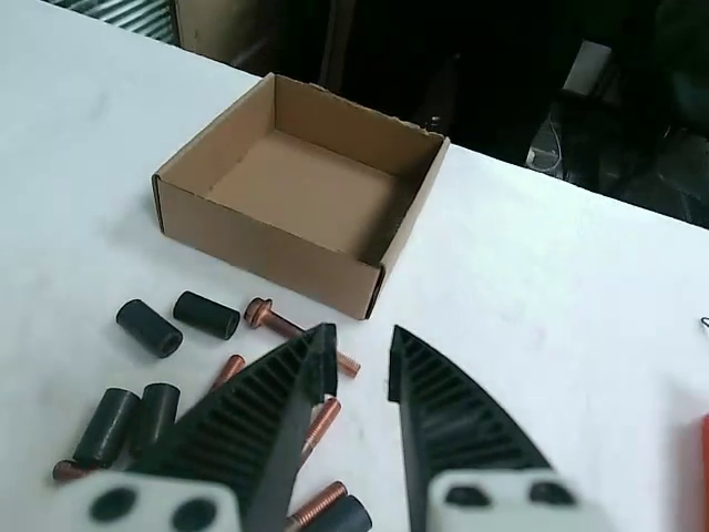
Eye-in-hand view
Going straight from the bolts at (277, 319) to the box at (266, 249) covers 42 millimetres.
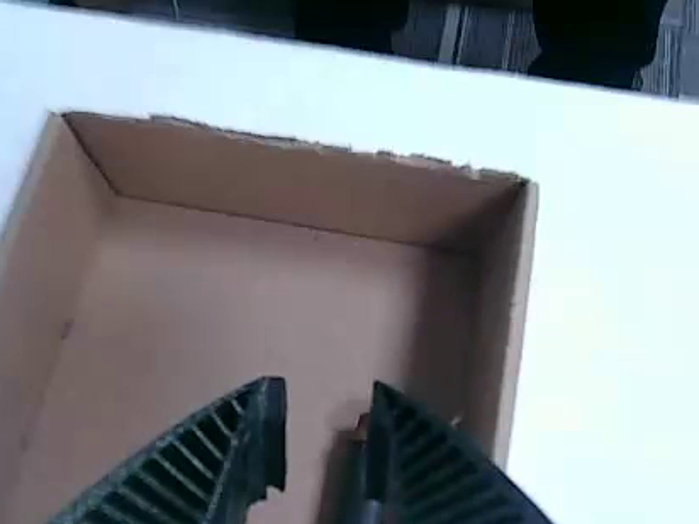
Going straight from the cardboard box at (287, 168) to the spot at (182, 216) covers 58 millimetres.
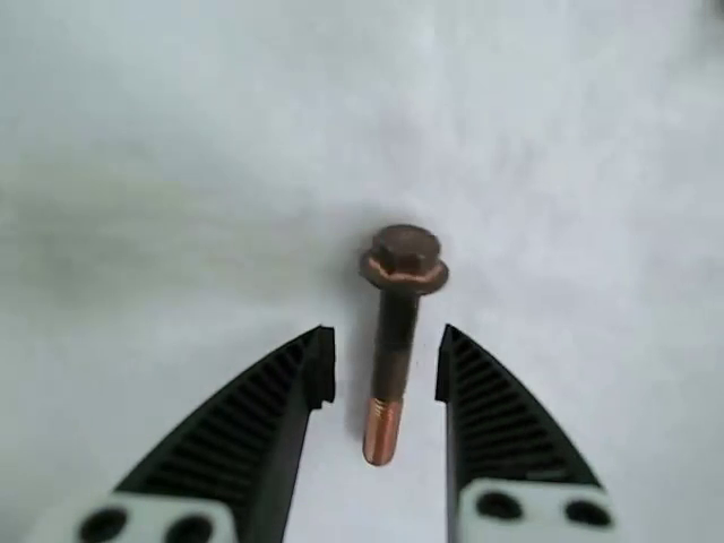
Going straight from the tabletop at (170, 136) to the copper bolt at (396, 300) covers 65 millimetres.
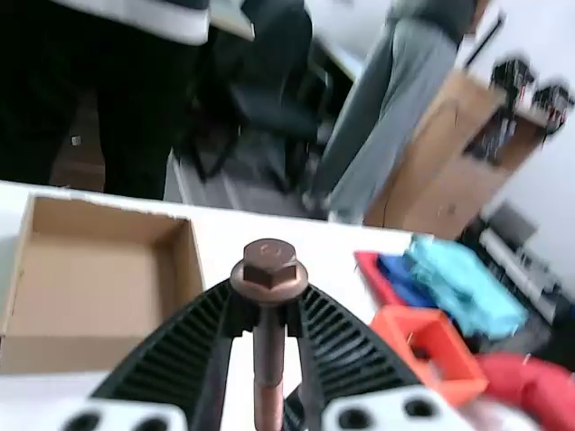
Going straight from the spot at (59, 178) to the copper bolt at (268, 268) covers 1214 millimetres.
